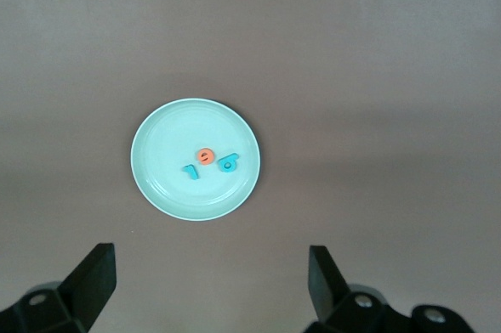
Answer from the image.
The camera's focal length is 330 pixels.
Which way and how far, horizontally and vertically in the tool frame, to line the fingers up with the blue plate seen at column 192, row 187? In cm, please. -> left 5.8 cm / down 7.2 cm
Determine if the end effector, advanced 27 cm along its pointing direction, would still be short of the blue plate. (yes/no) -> yes
